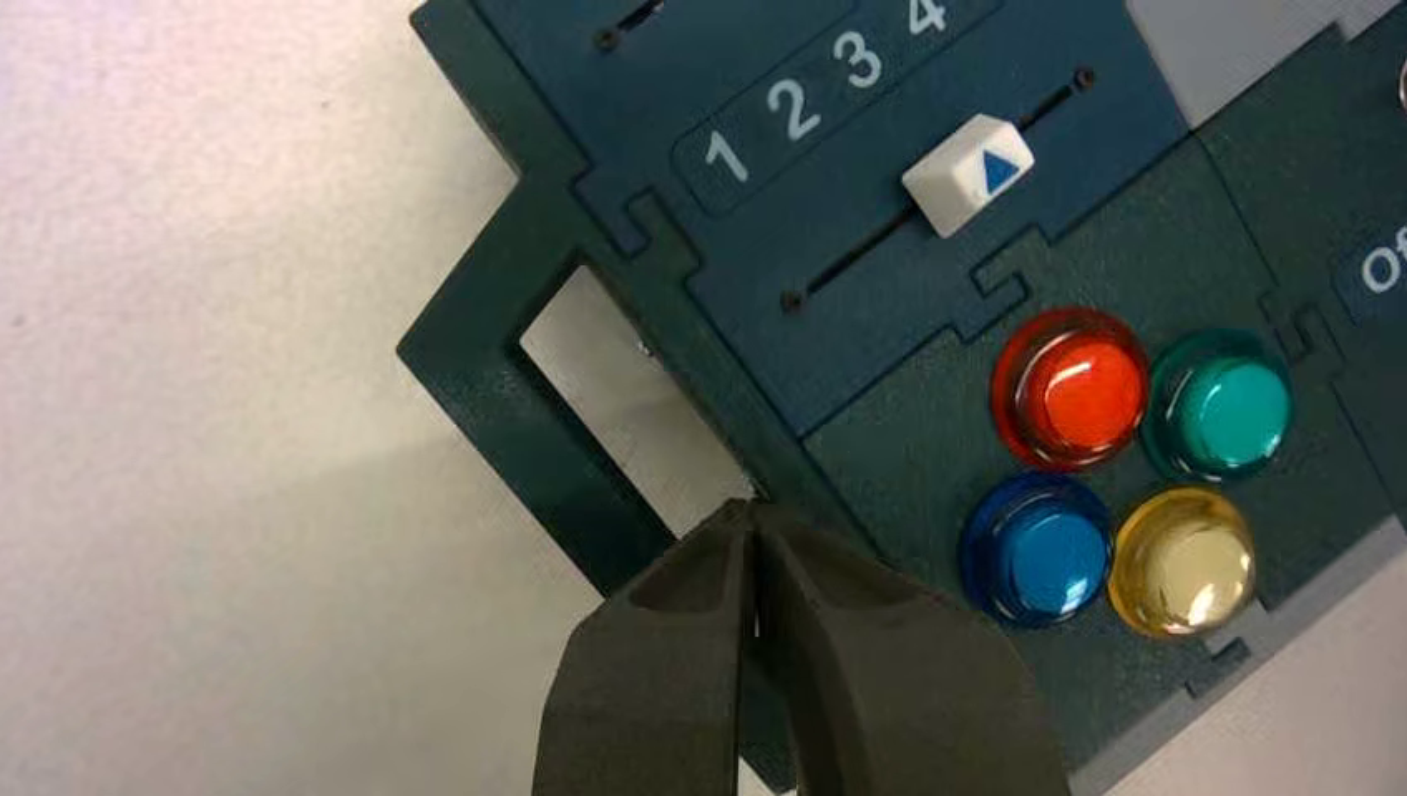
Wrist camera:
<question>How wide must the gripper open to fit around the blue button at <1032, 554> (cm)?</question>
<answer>About 2.7 centimetres, judging by the image.</answer>
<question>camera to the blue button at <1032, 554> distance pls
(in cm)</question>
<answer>Somewhere near 13.4 centimetres.</answer>
